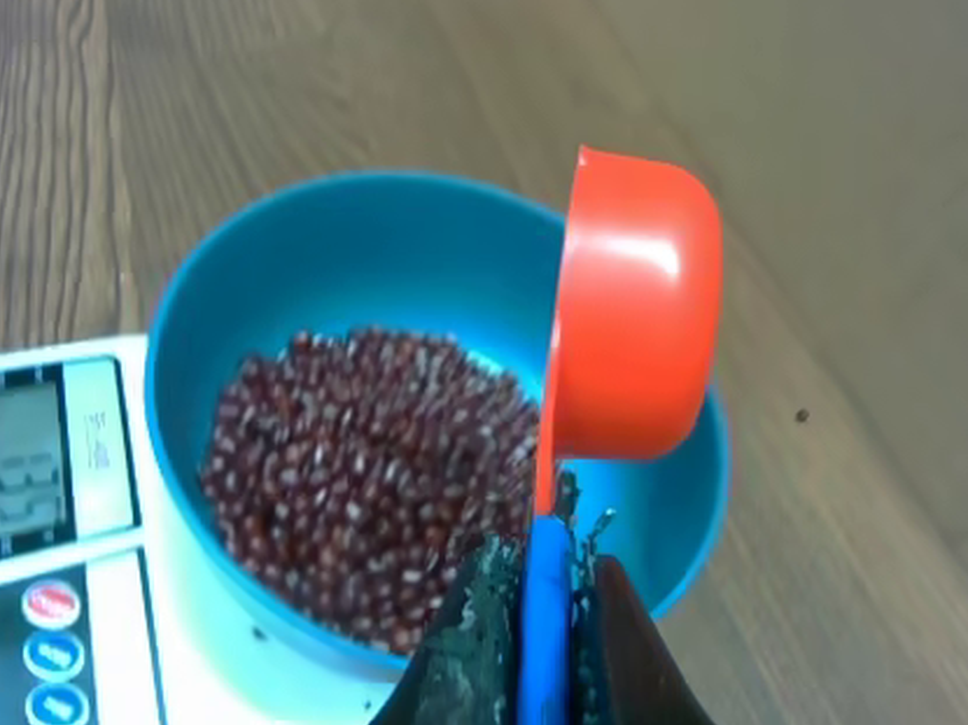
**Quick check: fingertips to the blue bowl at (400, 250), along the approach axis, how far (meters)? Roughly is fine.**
Close to 0.19 meters.

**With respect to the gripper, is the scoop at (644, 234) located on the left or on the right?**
Easy: right.

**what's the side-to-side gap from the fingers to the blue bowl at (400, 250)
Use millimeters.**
64 millimeters to the left or so.

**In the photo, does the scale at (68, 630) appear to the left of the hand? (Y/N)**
Y

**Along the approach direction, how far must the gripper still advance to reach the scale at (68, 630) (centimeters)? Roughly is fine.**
Estimated 8 centimeters.

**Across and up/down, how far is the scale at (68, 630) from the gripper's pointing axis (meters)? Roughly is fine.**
Go 0.14 meters to the left and 0.10 meters down.

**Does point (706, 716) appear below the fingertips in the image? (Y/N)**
Y.

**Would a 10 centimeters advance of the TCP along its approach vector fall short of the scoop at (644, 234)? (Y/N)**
N

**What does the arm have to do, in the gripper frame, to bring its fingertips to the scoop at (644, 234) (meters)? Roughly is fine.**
Using the gripper's own axes, the move from the fingertips to the scoop at (644, 234) is 0.01 meters to the right, 0.03 meters up and 0.05 meters forward.

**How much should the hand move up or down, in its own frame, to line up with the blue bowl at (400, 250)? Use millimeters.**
Go 24 millimeters down.

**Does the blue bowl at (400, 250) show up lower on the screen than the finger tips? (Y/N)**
N.

